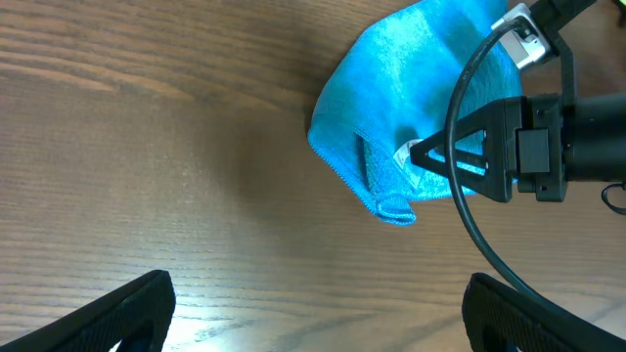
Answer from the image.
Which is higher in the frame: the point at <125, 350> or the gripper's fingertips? In the frame, the gripper's fingertips appear higher than the point at <125, 350>.
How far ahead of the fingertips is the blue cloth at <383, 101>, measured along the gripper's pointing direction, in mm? Still 214mm.
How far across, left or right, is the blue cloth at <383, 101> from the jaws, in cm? 6.1cm right, approximately.
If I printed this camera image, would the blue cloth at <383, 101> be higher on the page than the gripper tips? Yes.
